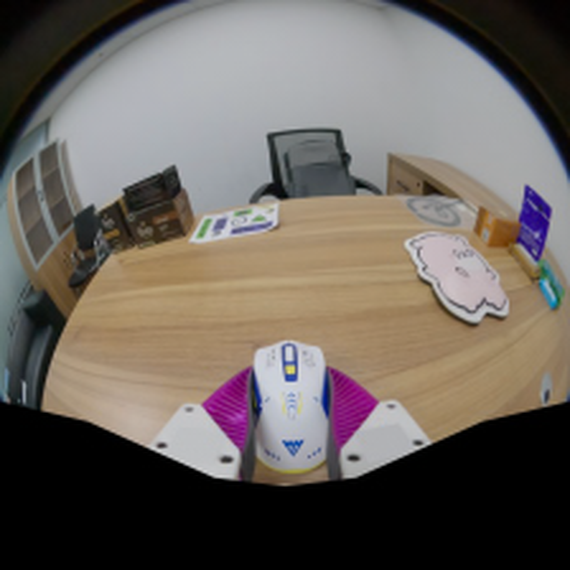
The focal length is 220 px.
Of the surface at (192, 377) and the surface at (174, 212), the surface at (174, 212) is higher.
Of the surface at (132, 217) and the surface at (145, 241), the surface at (145, 241) is lower.
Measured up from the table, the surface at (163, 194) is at twelve centimetres.
